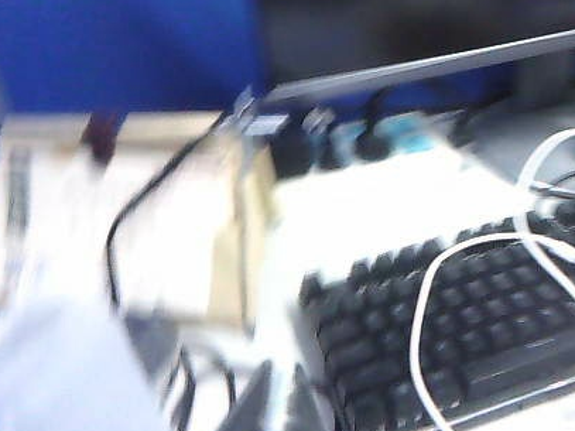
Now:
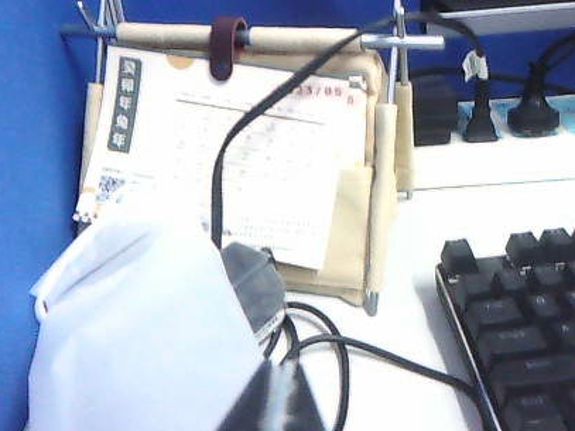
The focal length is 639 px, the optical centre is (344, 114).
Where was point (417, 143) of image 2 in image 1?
[280, 176]
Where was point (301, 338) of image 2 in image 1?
[195, 370]
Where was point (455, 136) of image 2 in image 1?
[312, 166]
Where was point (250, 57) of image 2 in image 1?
[127, 144]
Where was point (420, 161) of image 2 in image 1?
[283, 195]
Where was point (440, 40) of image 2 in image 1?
[284, 117]
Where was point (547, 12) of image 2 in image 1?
[369, 76]
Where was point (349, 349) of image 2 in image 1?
[235, 373]
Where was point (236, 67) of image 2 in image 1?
[115, 155]
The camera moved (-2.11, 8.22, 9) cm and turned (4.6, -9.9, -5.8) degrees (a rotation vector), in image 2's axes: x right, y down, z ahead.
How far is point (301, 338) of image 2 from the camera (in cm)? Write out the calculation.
Same point in image 1: (195, 370)
Lens distortion: small
With the camera's turn undone = (195, 370) rotated by (-4.6, 9.9, 5.8) degrees = (277, 412)
Disparity in y = 412 - 338 = 74 px
Pixels from centre = 412 - 114 = 298 px
Depth = (focal length * move down - pixels from centre * move ahead) / disparity = (639 * 8.22 - 298 * 9) / 74 = (5252.58 - 2682) / 74 = 2570.58 / 74 = 34.7 cm
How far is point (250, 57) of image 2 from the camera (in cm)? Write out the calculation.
Same point in image 1: (127, 144)
Lens distortion: small
With the camera's turn undone = (127, 144) rotated by (-4.6, 9.9, 5.8) degrees = (239, 178)
Disparity in y = 178 - 57 = 121 px
Pixels from centre = 178 - 114 = 64 px
Depth = (focal length * move down - pixels from centre * move ahead) / disparity = (639 * 8.22 - 64 * 9) / 121 = (5252.58 - 576) / 121 = 4676.58 / 121 = 38.6 cm
